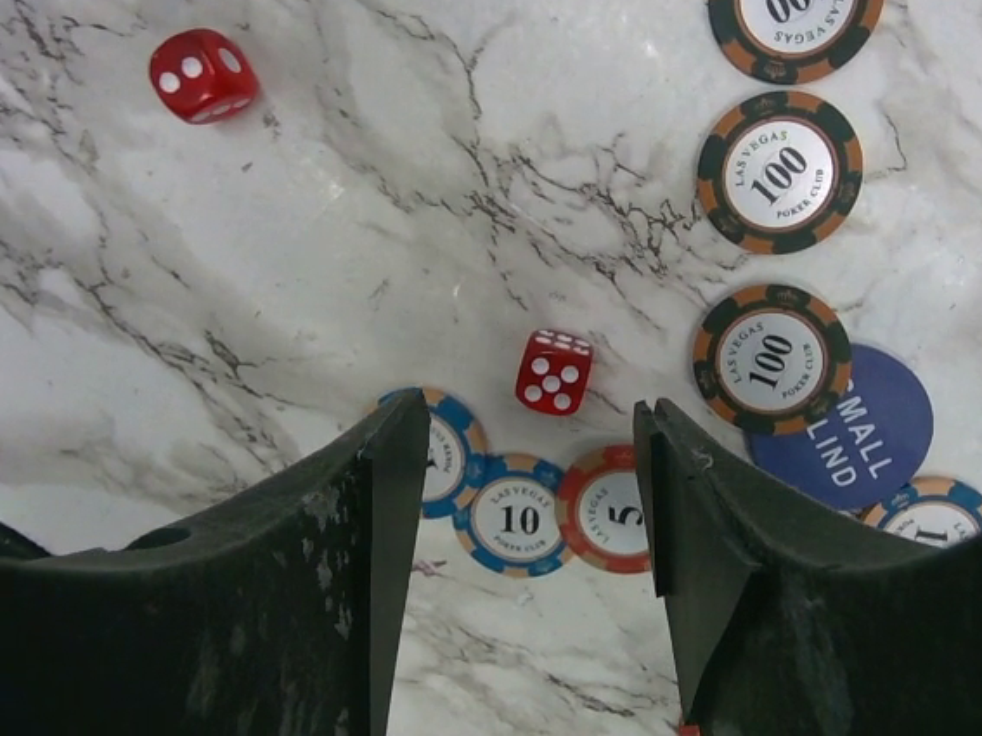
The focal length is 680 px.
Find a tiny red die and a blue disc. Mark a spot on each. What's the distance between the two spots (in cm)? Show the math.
Tiny red die: pixel (556, 364), depth: about 17.3 cm
Blue disc: pixel (510, 532), depth: about 20.3 cm
Offset in the image plane: about 5.4 cm
Depth offset = 20.3 - 17.3 = 3.0 cm
Distance = sqrt(offset in the image plane^2 + depth offset^2) = sqrt(5.4^2 + 3.0^2) = 6.2 cm
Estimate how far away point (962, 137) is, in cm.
16.3
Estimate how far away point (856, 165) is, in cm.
16.6
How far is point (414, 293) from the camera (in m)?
0.19
